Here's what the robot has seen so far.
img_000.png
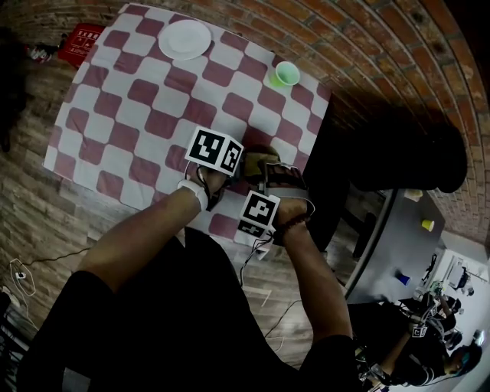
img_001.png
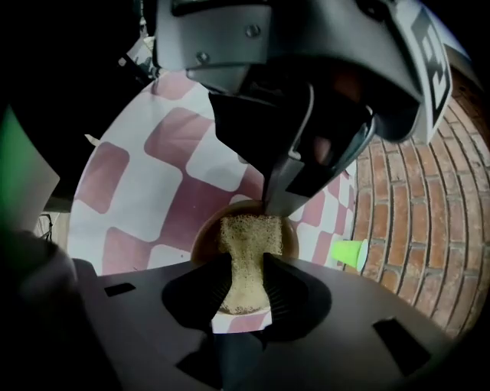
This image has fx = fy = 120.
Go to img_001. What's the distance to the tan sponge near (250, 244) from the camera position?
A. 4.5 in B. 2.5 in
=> A.
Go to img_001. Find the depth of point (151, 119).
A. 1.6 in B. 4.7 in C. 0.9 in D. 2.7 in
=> B.
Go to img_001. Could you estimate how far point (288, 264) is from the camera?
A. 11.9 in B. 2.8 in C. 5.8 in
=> B.
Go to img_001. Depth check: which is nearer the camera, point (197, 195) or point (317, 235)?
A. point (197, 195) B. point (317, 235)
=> A.
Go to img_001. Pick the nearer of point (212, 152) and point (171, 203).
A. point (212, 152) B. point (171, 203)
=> B.
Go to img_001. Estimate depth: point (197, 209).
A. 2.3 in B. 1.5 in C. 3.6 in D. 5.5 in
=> D.
